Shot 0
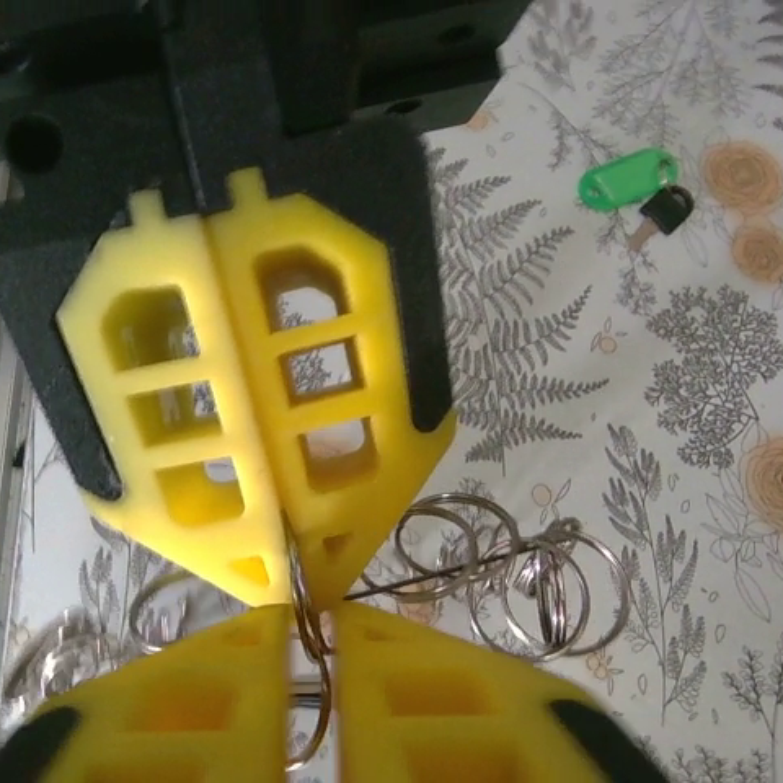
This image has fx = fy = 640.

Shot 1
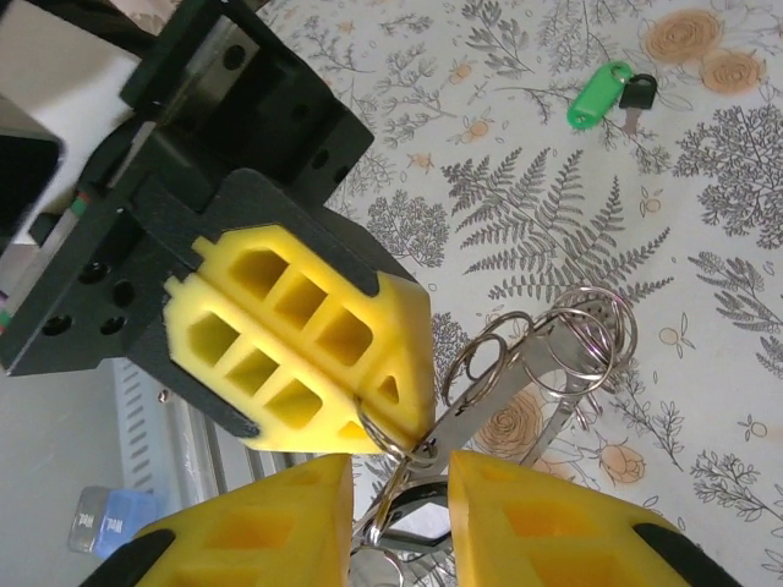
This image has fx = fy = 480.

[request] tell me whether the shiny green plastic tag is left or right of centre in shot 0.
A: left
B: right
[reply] B
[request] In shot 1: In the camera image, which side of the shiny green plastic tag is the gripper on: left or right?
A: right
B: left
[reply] B
